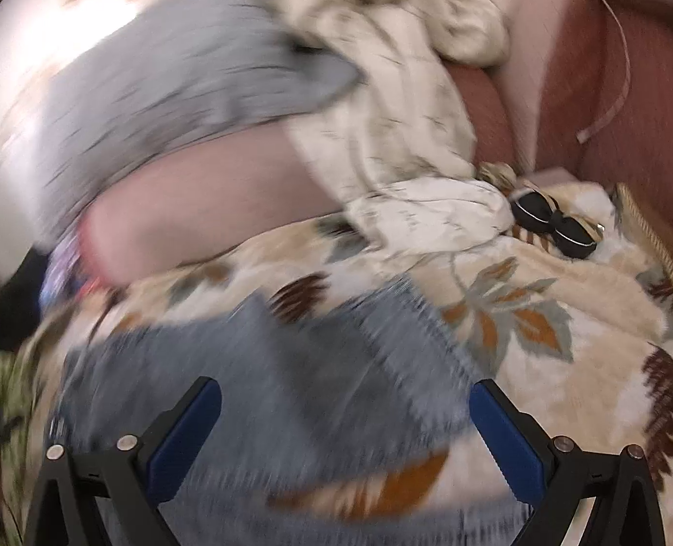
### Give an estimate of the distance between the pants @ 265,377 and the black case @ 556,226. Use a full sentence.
The real-world distance between the pants @ 265,377 and the black case @ 556,226 is approximately 35.9 centimetres.

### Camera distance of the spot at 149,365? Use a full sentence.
The depth at the spot at 149,365 is 32.0 centimetres.

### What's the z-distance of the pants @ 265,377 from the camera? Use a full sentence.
The range from the camera to the pants @ 265,377 is 27.9 centimetres.

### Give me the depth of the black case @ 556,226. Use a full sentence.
From where the picture was taken, the black case @ 556,226 is about 27.2 centimetres away.

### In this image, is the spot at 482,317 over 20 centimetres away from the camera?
yep

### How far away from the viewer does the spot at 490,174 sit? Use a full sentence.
The picture puts the spot at 490,174 at a depth of 36.7 centimetres.

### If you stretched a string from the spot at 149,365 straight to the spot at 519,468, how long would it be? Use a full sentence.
Between the spot at 149,365 and the spot at 519,468, the distance is 39.8 centimetres.

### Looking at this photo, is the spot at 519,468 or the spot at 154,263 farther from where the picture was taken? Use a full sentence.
Between the spot at 519,468 and the spot at 154,263, the more distant from the lens is the spot at 154,263.

